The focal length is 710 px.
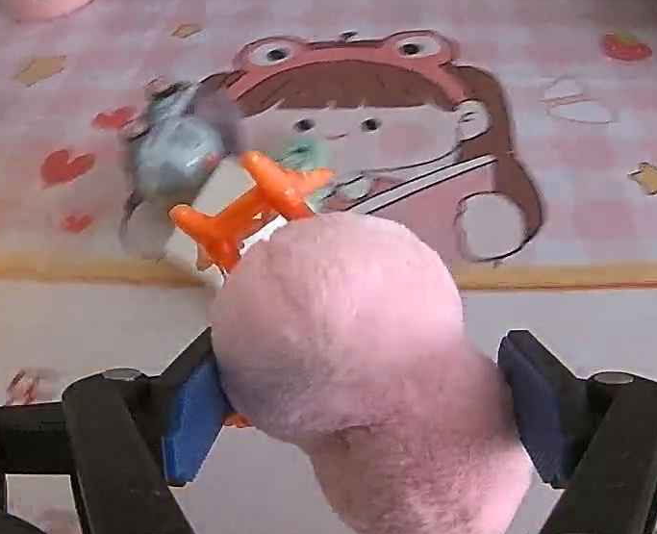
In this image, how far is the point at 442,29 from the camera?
1.509ft

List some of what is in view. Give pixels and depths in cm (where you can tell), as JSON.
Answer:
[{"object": "pink fluffy toy", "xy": [363, 364], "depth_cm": 11.1}, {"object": "orange plane", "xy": [252, 210]}]

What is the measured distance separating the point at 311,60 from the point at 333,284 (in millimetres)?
357

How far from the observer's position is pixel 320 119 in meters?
0.397

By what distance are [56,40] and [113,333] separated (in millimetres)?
293

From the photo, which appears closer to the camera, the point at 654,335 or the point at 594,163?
the point at 654,335

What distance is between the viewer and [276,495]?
0.809ft

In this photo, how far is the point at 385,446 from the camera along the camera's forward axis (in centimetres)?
11.6

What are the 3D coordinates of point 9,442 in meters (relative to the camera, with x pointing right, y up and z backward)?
(-0.042, -0.024, -0.087)

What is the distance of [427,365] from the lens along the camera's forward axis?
11.5 centimetres

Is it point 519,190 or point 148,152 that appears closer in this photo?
point 148,152

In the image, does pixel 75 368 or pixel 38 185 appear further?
pixel 38 185

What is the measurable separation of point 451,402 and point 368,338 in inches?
0.72

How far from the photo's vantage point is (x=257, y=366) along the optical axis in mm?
113

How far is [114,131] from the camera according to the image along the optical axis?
1.326 ft

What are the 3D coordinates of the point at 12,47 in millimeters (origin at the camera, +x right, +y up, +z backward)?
(-243, 160, -492)

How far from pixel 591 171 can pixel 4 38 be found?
0.441m

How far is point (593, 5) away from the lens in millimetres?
478
